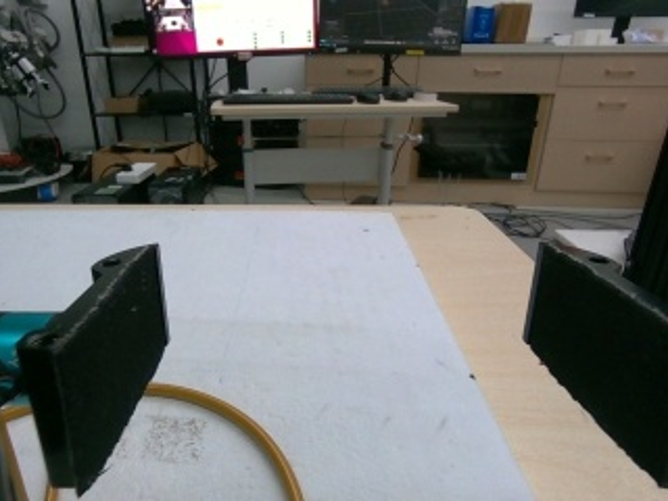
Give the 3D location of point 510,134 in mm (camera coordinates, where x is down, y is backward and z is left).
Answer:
(-652, -2625, -984)

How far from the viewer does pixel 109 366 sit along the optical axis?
0.237 ft

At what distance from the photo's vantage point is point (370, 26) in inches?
68.88

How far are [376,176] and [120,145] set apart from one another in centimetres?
184.3

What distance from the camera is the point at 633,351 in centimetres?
7.8

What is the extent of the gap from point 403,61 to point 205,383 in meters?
2.52

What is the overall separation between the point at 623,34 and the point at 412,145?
133.1cm

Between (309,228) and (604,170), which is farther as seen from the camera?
(604,170)

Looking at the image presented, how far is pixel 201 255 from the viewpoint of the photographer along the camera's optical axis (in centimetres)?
34.3

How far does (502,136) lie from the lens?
8.623ft

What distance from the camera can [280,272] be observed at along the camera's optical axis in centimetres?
31.8

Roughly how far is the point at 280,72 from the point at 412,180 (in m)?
1.12

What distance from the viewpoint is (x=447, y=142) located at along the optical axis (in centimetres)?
264.0

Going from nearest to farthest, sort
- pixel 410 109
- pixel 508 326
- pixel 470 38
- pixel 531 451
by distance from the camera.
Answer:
pixel 531 451 < pixel 508 326 < pixel 410 109 < pixel 470 38

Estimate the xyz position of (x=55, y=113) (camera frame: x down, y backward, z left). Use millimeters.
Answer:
(-955, -2998, 1941)

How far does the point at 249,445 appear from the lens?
174 millimetres

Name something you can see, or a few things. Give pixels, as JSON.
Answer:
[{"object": "base ring", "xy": [224, 410]}]

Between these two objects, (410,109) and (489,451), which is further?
(410,109)
